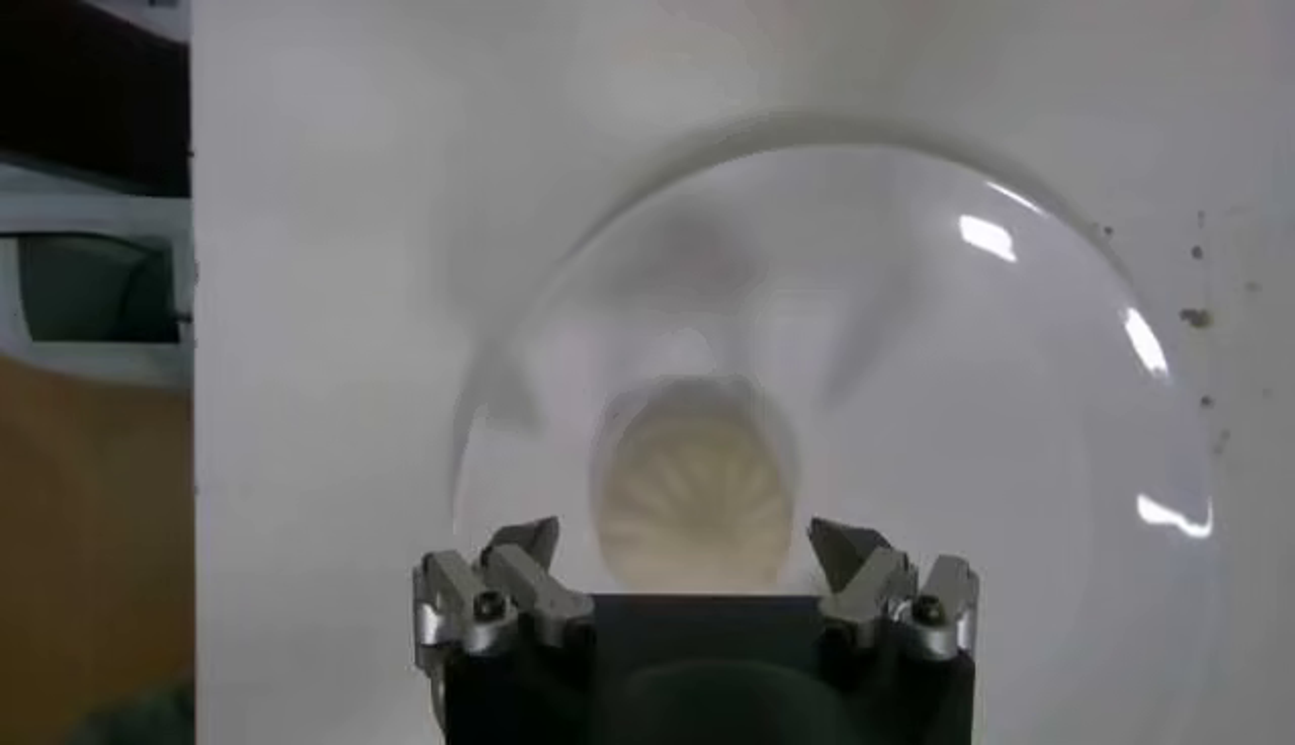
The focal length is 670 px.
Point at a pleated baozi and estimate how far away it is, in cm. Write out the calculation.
Pixel: (693, 482)
Edge pixels: (595, 498), (790, 498)
Size in the image = 790 - 595 = 195 px
Real size ~ 8.2 cm
Distance = focal length * real size / size in the image = 670 * 8.2 / 195 = 28.2 cm
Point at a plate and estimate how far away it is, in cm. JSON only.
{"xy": [992, 426], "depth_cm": 29.1}
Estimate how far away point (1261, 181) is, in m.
0.307
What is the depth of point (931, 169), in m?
0.270
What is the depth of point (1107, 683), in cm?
28.6
